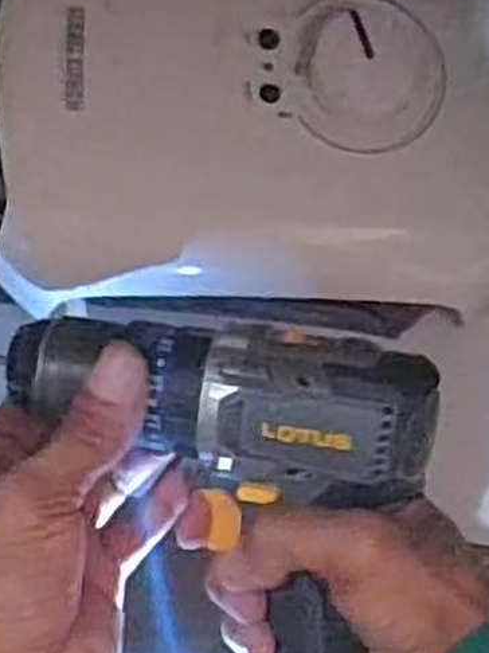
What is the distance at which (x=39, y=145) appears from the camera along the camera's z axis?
1.476 ft

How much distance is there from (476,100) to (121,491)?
221mm

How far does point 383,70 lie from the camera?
45.2 cm

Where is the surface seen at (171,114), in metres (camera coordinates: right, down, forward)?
(-0.030, -0.086, 0.454)

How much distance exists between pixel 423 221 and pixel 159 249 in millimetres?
113

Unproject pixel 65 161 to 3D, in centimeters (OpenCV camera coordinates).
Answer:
(-7.4, -6.6, 45.2)

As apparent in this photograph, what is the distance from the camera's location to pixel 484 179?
1.531 feet

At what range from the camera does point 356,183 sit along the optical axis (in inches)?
18.01

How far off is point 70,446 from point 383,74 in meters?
0.204

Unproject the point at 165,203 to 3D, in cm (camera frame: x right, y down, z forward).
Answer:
(-3.3, -5.0, 45.7)

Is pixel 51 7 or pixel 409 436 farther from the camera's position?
pixel 51 7

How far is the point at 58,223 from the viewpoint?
1.491 ft

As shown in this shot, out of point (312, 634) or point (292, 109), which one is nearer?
point (312, 634)

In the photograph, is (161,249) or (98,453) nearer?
(98,453)

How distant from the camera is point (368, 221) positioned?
0.461 m

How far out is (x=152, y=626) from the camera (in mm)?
616

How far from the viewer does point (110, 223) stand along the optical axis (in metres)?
0.456

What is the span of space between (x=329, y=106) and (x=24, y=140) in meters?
0.125

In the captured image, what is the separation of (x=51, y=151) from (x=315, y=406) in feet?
0.530

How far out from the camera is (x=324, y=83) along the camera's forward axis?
453mm

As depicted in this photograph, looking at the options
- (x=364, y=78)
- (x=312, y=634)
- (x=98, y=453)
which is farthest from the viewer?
(x=364, y=78)

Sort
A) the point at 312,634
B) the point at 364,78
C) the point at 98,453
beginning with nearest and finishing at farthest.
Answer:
the point at 98,453 < the point at 312,634 < the point at 364,78

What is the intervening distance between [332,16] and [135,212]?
113 mm
